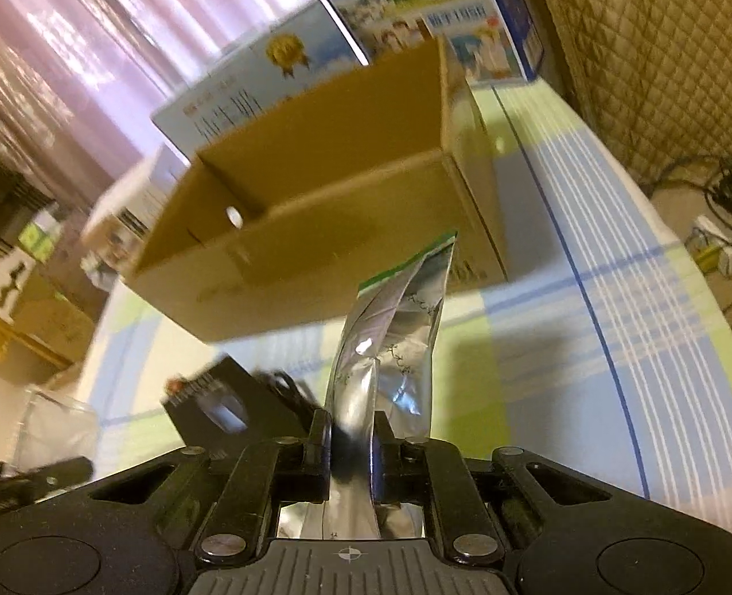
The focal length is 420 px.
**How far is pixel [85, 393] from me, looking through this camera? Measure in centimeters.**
56.5

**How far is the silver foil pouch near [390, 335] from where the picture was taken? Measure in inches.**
5.1

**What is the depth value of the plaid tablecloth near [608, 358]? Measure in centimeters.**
24.1

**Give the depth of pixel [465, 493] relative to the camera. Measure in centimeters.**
7.0

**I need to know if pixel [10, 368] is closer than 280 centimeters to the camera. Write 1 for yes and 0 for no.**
1

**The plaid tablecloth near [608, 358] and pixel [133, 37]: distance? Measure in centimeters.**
159.0

